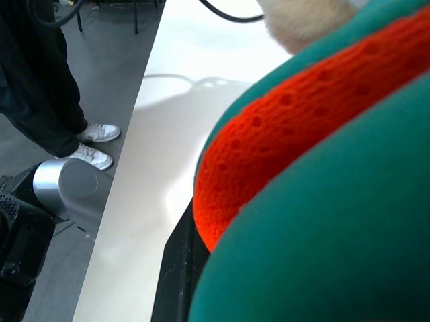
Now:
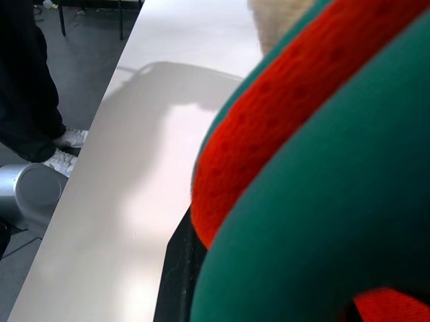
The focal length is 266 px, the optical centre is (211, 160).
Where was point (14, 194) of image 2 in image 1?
[57, 187]
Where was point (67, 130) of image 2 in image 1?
[89, 125]
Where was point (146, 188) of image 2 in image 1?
[186, 180]
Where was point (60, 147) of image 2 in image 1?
[83, 142]
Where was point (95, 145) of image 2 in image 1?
[134, 140]
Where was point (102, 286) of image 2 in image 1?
[155, 270]
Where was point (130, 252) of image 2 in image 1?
hidden
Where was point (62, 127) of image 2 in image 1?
[84, 122]
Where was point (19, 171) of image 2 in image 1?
[60, 166]
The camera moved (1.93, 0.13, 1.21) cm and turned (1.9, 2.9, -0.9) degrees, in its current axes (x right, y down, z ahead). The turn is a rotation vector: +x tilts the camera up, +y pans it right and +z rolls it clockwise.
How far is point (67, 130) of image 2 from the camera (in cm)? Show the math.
Same point in image 1: (89, 125)
Lens distortion: small
Without the rotation = (89, 125) rotated by (-1.9, -2.9, 0.9) degrees = (73, 131)
Disparity in x = 73 - 67 = 6 px, too small to triangulate
Depth ≈ 107.7 cm
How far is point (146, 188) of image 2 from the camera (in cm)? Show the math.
Same point in image 1: (186, 180)
Lens distortion: small
Without the rotation = (186, 180) rotated by (-1.9, -2.9, 0.9) degrees = (172, 189)
Disparity in x = 172 - 146 = 26 px
Pixels from centre = 172 - 211 = -39 px
Depth = (focal length * move right - pixels from centre * move ahead) / disparity = (266 * 1.93 - (-39) * 1.21) / 26 = (513.38 - (-47.19)) / 26 = 560.57 / 26 = 21.6 cm
